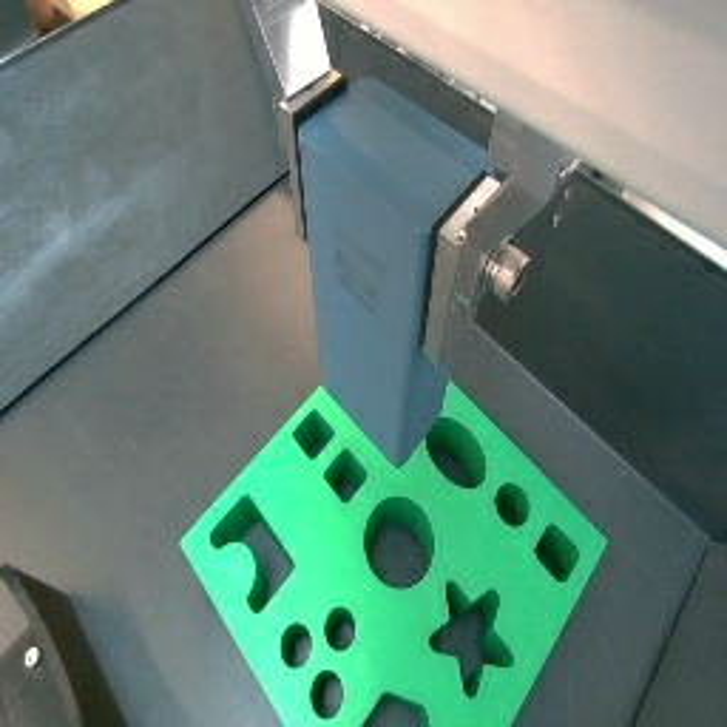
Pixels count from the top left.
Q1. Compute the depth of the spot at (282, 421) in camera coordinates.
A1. approximately 0.433 m

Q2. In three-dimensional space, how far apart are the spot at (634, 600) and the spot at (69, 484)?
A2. approximately 0.502 m

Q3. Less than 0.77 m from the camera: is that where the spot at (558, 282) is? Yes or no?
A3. yes

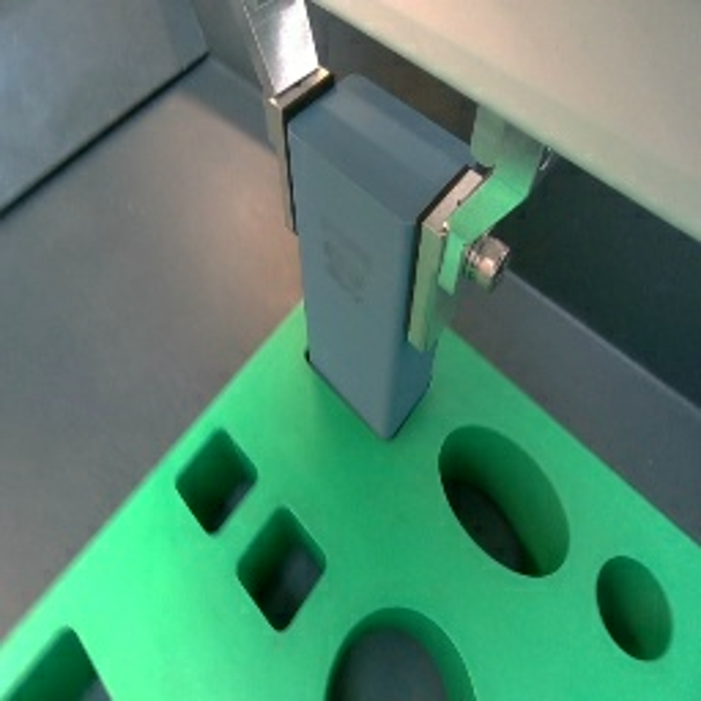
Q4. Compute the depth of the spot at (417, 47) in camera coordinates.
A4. approximately 0.081 m

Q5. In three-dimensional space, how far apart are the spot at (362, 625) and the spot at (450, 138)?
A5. approximately 0.133 m

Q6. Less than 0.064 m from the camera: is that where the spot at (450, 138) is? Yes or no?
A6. no

